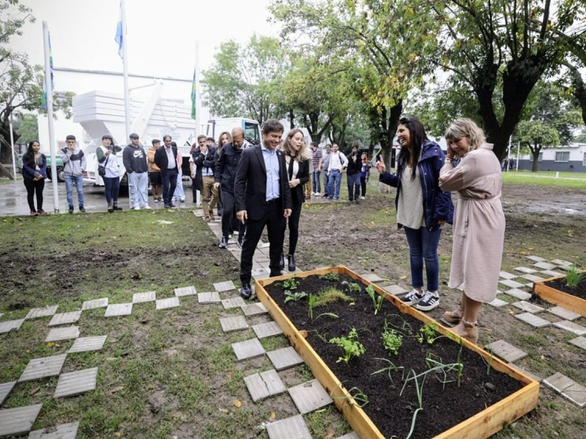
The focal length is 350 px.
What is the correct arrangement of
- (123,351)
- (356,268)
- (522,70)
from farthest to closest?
(522,70)
(356,268)
(123,351)

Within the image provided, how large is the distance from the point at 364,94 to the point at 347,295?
9717mm

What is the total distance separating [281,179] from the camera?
4.22 m

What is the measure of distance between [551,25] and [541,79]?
3.12m

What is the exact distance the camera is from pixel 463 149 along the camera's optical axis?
9.83 ft

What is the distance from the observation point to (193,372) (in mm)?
2761

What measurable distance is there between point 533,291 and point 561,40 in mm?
6759

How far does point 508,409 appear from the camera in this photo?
2.17m

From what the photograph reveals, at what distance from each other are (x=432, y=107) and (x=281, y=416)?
55.1ft

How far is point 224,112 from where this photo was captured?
32.5 metres

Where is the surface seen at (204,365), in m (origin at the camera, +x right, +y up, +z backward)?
(-0.71, -1.19, -2.84)

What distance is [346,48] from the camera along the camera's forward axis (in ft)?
41.8

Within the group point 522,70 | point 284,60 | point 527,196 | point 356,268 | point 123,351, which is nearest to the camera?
point 123,351

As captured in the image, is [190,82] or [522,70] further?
[190,82]

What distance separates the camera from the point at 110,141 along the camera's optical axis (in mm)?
9517

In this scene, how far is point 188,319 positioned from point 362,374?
194 centimetres

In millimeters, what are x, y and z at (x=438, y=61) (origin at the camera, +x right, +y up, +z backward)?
(3723, 4045, -8839)

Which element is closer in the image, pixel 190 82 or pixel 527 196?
pixel 527 196

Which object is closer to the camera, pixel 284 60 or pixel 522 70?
pixel 522 70

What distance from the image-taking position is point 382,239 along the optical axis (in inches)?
282

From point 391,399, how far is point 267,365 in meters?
1.01

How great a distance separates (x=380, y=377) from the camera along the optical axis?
2485 mm

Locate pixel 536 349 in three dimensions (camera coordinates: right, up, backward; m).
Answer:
(2.17, -1.16, -3.08)
